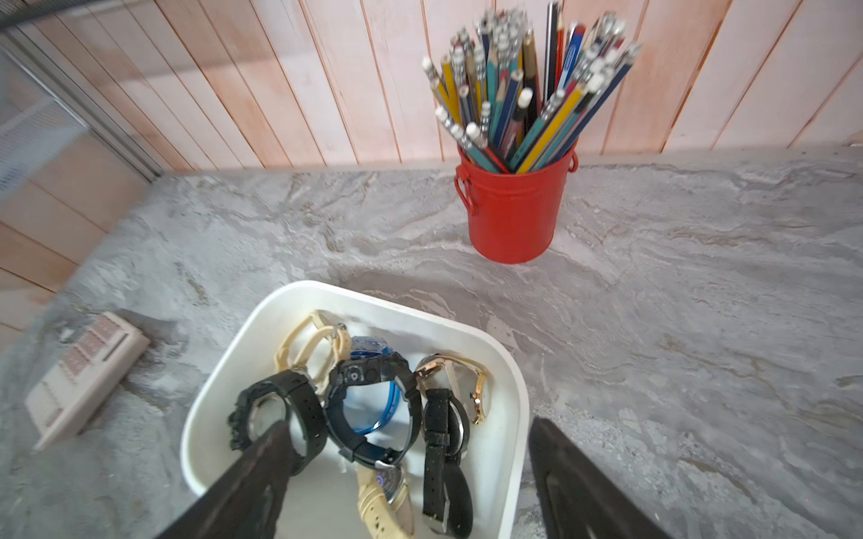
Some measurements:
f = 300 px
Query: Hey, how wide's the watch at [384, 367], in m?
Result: 0.076m or so.
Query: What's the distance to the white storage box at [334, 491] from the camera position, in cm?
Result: 24.6cm.
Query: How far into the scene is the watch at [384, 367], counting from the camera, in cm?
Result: That's 22.4cm.
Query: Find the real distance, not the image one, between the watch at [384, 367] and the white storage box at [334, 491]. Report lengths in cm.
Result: Close to 11.2cm.
